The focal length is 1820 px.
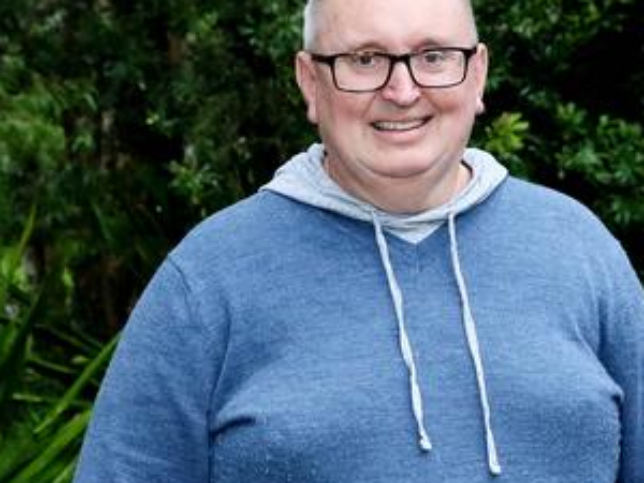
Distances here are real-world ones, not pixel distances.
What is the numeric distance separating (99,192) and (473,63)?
8.60m

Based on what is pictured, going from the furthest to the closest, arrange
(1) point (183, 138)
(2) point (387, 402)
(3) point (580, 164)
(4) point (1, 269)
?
(1) point (183, 138) → (3) point (580, 164) → (4) point (1, 269) → (2) point (387, 402)

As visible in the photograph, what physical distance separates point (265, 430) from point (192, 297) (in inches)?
8.2

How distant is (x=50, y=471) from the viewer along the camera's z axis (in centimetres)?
596

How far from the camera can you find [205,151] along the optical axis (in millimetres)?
9345

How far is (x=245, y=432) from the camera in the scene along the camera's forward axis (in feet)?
7.77

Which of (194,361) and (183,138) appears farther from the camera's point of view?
(183,138)

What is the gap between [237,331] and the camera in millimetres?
2407

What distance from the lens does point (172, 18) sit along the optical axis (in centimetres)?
990

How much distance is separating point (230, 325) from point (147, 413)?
16 cm

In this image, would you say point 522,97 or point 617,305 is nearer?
point 617,305

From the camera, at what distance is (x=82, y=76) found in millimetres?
11942

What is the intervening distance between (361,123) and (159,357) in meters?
0.41

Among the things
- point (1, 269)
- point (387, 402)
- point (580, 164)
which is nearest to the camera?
point (387, 402)

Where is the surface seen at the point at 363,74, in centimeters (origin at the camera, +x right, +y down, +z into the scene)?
(6, -22, 245)

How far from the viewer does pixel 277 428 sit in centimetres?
234

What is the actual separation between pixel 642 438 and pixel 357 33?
70 cm

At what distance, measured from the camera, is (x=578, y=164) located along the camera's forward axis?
8.21 m

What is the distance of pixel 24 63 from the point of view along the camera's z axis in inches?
473

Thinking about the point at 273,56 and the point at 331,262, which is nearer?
the point at 331,262

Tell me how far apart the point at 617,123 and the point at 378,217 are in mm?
6085

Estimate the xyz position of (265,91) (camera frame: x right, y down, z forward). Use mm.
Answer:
(-294, -780, 9487)

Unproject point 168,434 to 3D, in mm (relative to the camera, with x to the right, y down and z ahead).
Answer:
(-200, 253, 2393)
